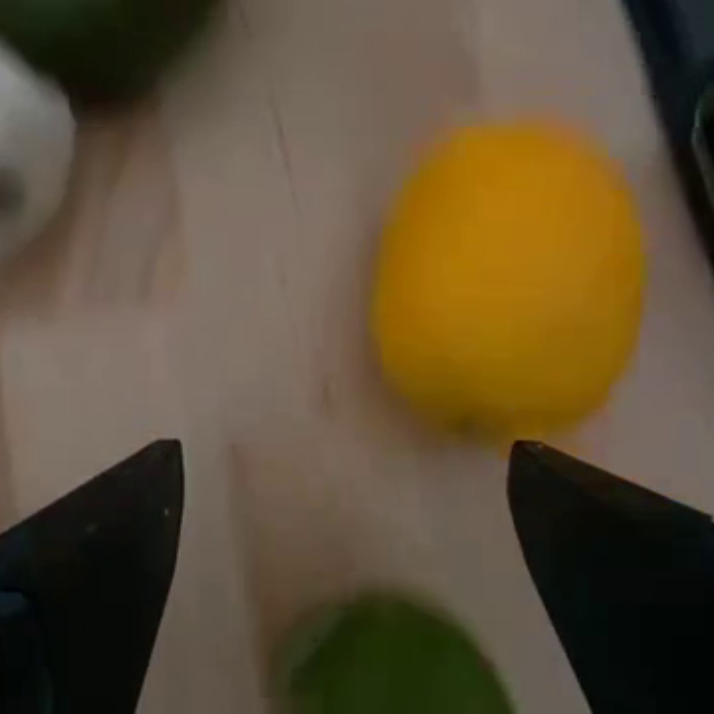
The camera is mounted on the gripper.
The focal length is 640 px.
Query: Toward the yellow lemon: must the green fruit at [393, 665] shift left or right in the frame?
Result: Right.
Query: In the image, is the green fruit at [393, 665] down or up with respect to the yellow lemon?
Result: Down.
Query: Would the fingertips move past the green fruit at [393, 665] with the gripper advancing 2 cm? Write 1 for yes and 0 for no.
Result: 1
